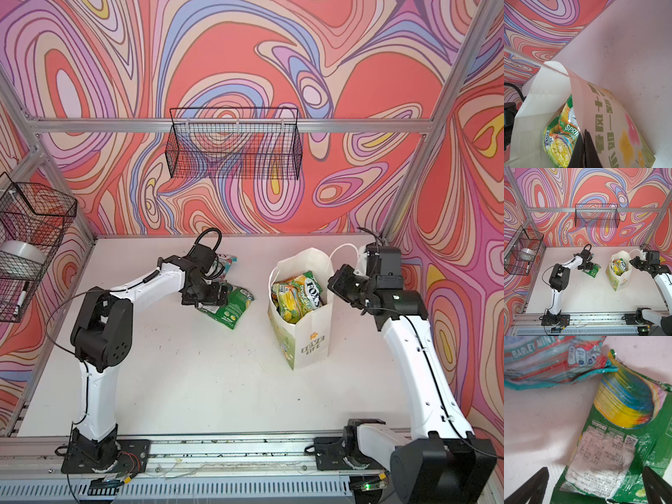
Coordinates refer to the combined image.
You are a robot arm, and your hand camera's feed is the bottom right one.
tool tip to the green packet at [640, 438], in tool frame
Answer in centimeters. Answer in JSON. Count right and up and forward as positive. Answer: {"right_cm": 4.8, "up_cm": 2.8, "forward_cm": 1.5}
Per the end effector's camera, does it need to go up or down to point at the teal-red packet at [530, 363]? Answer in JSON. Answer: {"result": "up"}
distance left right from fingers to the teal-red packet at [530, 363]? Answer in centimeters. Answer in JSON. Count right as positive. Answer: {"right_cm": -5.0}
